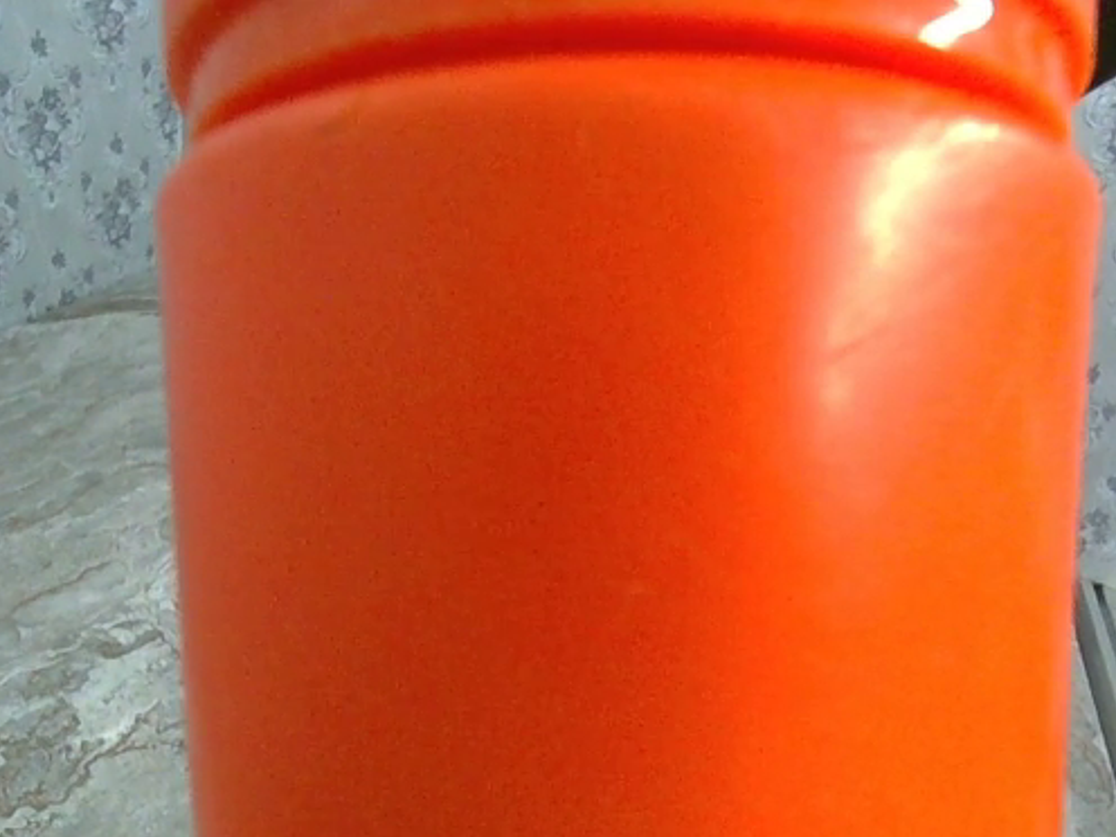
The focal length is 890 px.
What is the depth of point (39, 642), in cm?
36.4
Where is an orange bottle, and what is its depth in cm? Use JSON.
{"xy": [631, 340], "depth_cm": 4.4}
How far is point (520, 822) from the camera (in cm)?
4.7
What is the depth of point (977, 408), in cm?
4.9
